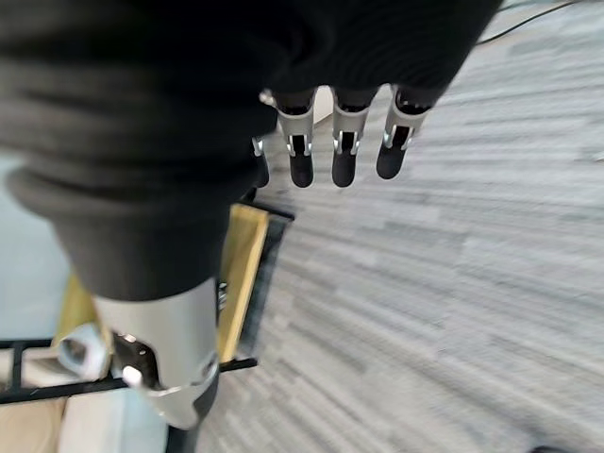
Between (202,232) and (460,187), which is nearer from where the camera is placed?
(202,232)

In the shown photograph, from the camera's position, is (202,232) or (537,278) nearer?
(202,232)

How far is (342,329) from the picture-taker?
2.523ft

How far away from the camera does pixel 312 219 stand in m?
0.919

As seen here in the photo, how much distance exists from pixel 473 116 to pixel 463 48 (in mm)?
706

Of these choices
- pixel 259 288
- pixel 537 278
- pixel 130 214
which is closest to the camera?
pixel 130 214

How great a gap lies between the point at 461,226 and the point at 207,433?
1.123 meters

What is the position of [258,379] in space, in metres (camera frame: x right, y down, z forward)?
(-0.105, 0.453, 0.959)

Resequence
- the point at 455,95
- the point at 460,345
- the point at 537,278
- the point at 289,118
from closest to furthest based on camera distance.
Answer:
the point at 289,118, the point at 537,278, the point at 460,345, the point at 455,95

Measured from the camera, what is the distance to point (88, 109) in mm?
39

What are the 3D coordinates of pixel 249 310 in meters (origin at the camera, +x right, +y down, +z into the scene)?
(-0.147, 0.250, 1.063)

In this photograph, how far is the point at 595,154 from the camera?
1.592ft

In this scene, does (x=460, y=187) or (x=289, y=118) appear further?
(x=460, y=187)

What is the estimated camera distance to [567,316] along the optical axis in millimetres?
473

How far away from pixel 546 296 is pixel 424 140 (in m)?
0.410

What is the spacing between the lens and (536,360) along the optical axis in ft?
1.606

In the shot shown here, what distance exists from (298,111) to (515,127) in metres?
0.649

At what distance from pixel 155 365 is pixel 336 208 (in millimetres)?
829

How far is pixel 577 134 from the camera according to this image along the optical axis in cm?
50.7

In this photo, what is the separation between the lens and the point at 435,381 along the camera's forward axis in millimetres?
591

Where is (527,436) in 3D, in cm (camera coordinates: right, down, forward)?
(38.9, 32.2, 47.8)

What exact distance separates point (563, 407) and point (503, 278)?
0.215 meters

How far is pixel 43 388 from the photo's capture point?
61.6 cm
